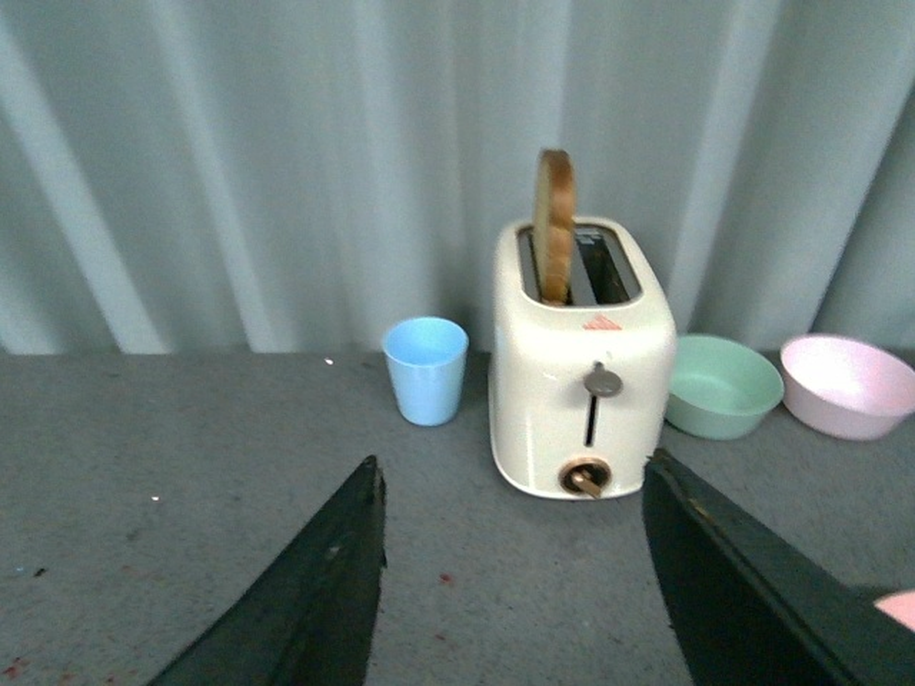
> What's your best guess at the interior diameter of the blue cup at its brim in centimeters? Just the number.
7.7
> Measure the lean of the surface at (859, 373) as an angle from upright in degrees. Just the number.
43
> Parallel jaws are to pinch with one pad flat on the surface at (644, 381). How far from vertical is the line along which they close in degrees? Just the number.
86
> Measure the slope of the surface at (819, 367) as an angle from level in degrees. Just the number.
46
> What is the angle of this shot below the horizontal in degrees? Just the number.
34
